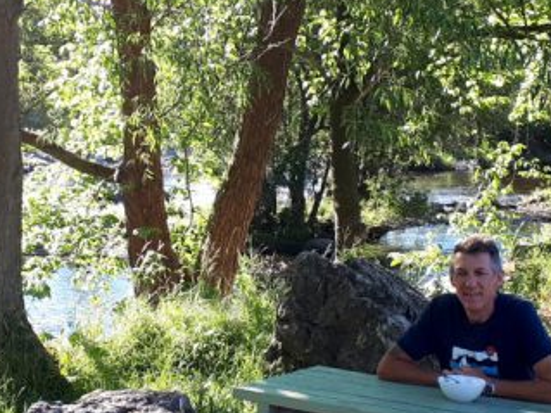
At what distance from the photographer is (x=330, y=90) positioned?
538 inches

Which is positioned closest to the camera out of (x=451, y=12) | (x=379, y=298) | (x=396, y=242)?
(x=379, y=298)

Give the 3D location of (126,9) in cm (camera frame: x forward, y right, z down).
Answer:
(1150, -136, -180)

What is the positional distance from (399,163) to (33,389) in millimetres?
12207

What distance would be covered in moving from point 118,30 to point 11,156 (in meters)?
3.28

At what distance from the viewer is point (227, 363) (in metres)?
8.27

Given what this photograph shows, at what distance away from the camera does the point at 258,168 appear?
12393mm

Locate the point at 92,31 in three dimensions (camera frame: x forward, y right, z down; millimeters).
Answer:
(12664, -1845, -1755)

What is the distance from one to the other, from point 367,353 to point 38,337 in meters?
2.71

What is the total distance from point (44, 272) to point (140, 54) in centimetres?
325

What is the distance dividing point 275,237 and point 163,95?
29.8ft

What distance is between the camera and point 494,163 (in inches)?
589

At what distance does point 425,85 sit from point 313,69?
2.84m

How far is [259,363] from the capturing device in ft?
25.8

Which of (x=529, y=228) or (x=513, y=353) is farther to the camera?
(x=529, y=228)

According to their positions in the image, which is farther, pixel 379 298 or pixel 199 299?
pixel 199 299

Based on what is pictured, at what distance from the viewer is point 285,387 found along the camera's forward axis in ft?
16.4

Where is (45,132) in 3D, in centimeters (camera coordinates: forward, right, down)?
(1492, -273, -88)

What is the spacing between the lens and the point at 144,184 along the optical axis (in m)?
12.3

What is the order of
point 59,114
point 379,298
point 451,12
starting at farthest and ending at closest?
point 59,114 > point 451,12 > point 379,298

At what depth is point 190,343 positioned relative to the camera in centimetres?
857

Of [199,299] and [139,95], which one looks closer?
[199,299]

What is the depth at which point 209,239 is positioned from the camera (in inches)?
489
